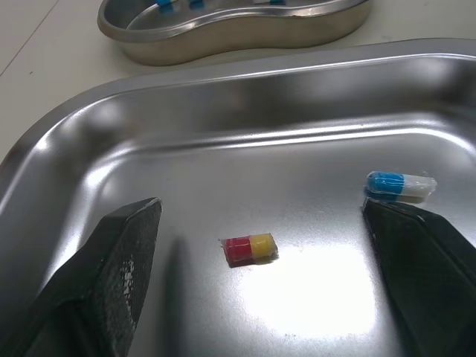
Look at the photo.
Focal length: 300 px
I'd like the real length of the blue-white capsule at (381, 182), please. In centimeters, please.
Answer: 2.3 centimeters
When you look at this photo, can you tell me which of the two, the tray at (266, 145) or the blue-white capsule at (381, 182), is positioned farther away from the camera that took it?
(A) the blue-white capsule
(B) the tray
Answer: (B)
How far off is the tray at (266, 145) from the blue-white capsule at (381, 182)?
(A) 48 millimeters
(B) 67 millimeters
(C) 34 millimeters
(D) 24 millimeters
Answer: (A)
